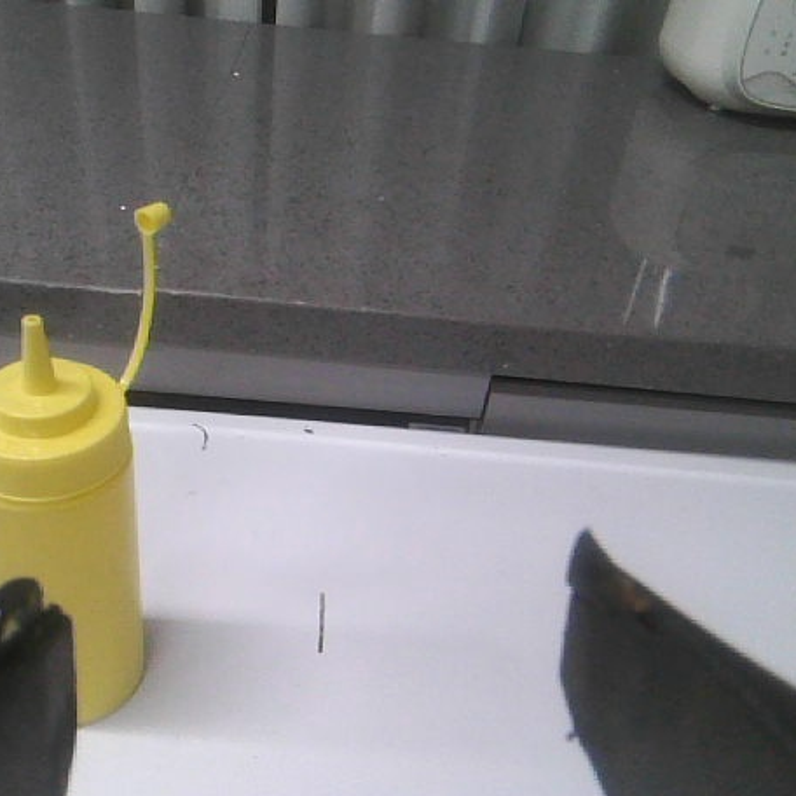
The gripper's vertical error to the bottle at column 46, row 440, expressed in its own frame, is 4.9 centimetres down.
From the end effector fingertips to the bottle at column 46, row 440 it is 20.8 centimetres.
